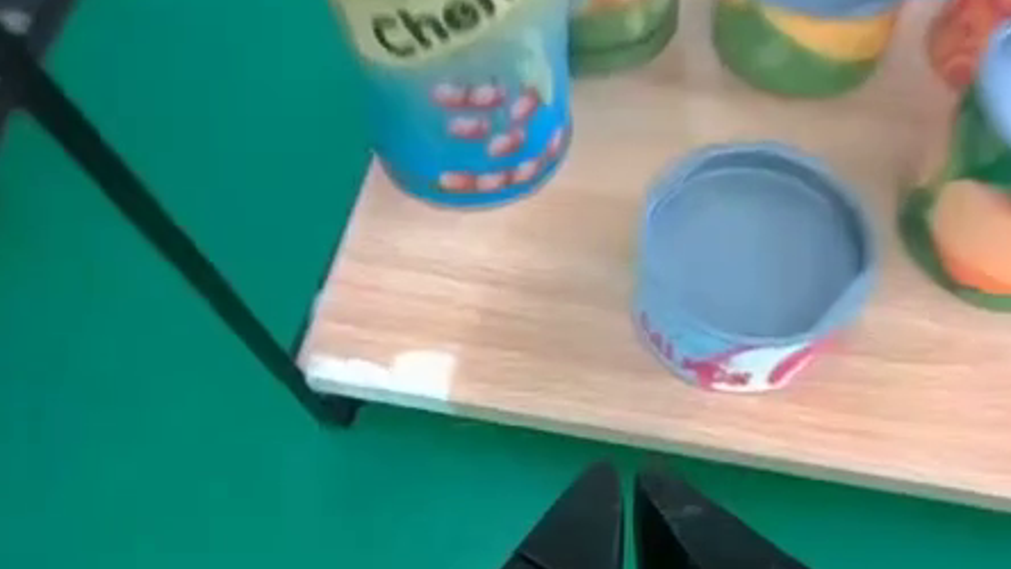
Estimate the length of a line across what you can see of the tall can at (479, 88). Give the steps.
Real span ≈ 5.6 cm
Edge pixels: (367, 88), (565, 88)
Span in pixels = 565 - 367 = 198 px
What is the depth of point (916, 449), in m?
0.208
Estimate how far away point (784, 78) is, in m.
0.252
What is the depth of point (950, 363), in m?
0.218
